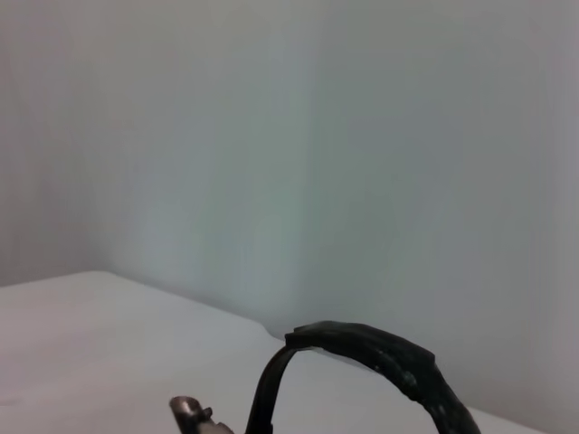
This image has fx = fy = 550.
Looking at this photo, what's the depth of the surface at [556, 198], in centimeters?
47.3 cm

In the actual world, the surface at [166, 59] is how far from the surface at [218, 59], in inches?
4.1 in

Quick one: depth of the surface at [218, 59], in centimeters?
69.8 cm

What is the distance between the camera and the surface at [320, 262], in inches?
25.1 in

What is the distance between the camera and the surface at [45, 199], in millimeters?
1022 mm

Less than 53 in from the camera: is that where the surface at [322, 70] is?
yes

